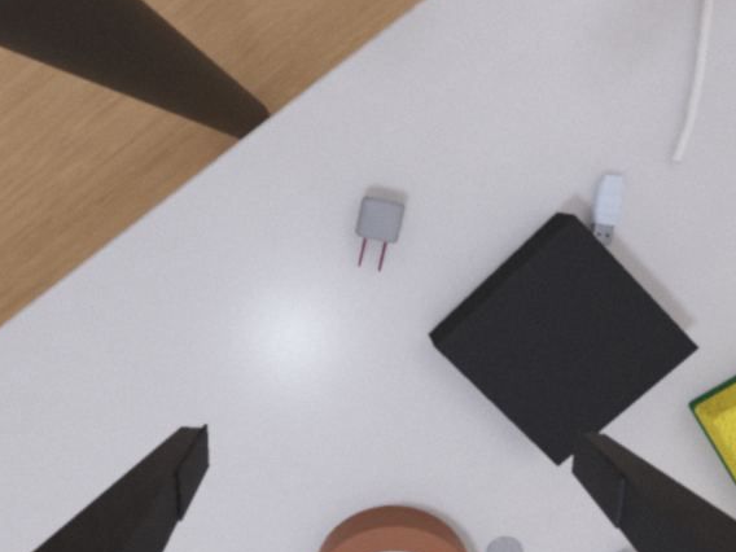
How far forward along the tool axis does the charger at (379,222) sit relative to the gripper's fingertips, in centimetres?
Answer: 21
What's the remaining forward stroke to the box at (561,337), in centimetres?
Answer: 20
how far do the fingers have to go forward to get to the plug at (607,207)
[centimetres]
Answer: 22
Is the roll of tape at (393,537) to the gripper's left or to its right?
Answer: right
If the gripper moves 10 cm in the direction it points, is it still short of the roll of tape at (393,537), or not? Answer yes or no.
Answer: Yes.
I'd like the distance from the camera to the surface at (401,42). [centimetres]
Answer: 31
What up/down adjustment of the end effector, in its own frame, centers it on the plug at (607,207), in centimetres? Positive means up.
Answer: +4
